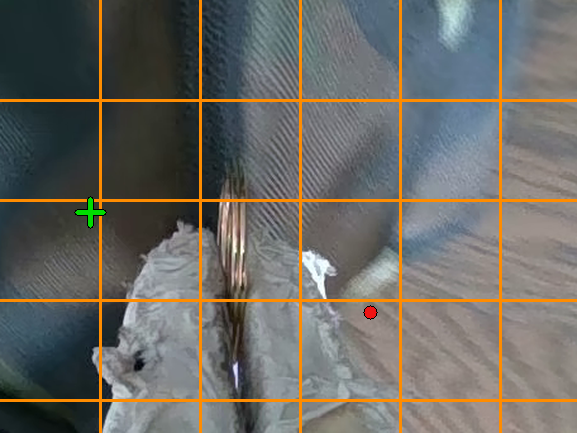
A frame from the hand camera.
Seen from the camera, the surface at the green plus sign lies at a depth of 0.169 m.
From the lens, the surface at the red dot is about 0.343 m away.
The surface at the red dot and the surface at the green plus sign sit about 0.193 m from each other.
